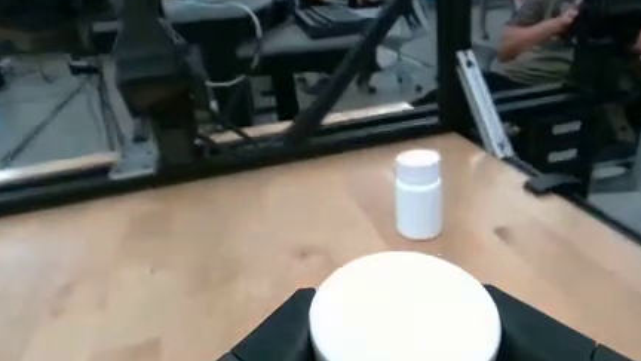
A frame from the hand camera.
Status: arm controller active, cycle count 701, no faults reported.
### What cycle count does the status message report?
The reported cycle count is 701.

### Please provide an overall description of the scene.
A white bottle stands on a light wooden table, and a round white object is in the foreground between the dark fingers of a gripper. A dark metal frame runs along the edges of the table. Beyond it are office furniture, a keyboard and a partly visible person.

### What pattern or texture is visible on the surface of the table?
The surface shows a wood grain with some darker patches.

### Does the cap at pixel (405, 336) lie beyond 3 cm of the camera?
yes

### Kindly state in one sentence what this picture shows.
The picture shows a robot or hand-held gripper with a round white object over a wooden table, on which a small white bottle stands.

